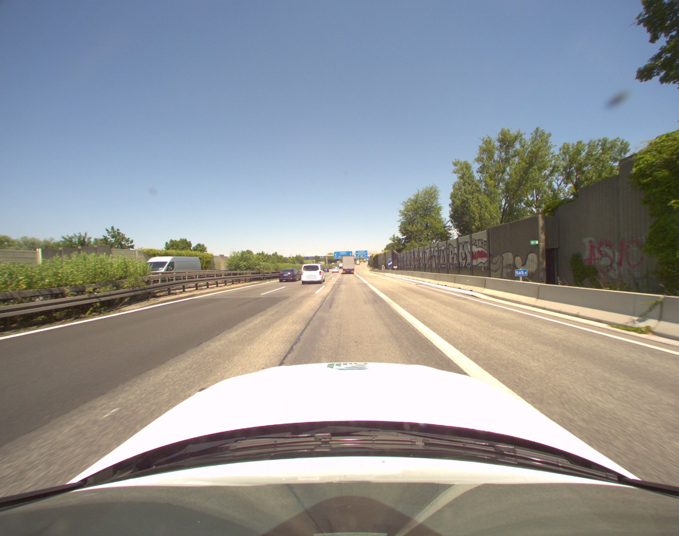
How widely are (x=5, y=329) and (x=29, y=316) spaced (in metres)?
0.89

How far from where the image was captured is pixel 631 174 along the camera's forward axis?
7.40 meters

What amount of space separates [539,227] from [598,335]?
255 inches

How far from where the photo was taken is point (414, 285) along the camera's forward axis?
19.4 metres

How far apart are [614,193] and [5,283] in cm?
1908

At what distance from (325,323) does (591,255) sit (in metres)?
10.2

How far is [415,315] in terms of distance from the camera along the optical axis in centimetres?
793

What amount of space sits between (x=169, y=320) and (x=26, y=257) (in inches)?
1106

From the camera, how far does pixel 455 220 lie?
39.0 meters

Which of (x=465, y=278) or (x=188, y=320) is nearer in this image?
(x=188, y=320)

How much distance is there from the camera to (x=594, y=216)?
9235 mm

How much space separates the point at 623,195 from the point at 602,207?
0.79 meters

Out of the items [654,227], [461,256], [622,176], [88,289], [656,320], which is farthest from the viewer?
[461,256]

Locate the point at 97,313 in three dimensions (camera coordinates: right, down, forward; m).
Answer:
(-9.63, 1.82, 9.91)

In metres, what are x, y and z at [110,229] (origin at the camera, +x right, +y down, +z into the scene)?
(-38.34, -5.96, 41.66)

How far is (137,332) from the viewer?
646 centimetres

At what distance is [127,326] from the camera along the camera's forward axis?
739 cm

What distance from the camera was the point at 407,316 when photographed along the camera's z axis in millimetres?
7722

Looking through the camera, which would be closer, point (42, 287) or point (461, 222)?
point (42, 287)

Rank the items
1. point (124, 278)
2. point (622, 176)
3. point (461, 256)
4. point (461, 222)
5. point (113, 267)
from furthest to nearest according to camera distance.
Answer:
point (461, 222) > point (461, 256) > point (124, 278) > point (113, 267) > point (622, 176)

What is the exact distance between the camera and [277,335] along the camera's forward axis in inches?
231

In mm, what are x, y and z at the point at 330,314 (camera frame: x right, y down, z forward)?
(-440, 1549, 8238)

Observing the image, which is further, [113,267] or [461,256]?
[461,256]
